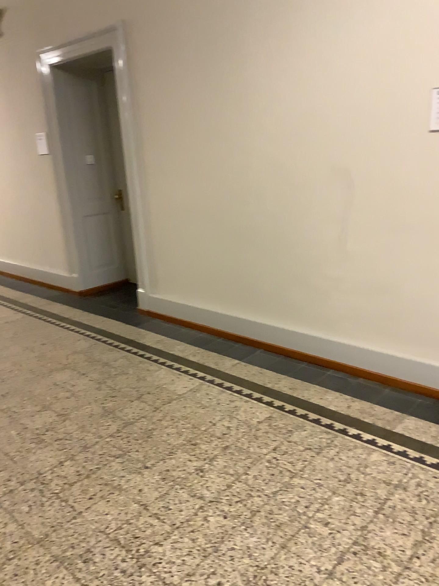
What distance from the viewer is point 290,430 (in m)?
2.67

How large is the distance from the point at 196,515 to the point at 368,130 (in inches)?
88.4

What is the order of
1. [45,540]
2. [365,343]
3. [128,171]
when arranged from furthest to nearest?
[128,171]
[365,343]
[45,540]

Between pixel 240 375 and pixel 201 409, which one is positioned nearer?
pixel 201 409

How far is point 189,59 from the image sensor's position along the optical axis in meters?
3.63

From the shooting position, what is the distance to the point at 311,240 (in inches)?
129

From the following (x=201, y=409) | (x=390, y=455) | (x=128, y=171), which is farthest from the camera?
(x=128, y=171)

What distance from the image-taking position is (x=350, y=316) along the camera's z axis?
10.5 feet

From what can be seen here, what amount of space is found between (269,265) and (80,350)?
1674 millimetres

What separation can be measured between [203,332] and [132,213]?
1.28 m

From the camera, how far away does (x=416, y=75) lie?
257 cm

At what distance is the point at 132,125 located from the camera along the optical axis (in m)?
4.08

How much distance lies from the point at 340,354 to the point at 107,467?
5.52ft

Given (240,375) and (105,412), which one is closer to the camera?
(105,412)

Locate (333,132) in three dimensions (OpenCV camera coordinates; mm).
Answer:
(705, -939, 2959)

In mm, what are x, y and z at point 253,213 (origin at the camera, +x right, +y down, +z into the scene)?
(258, -537, 3533)

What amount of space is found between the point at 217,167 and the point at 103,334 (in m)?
1.74

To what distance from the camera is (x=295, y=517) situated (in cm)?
204

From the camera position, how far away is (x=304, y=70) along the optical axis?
3004 mm

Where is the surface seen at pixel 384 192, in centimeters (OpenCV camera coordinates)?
(98, -55, 285)

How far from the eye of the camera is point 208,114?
11.8 feet

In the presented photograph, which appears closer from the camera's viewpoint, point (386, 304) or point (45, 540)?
point (45, 540)

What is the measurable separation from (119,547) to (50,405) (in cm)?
135
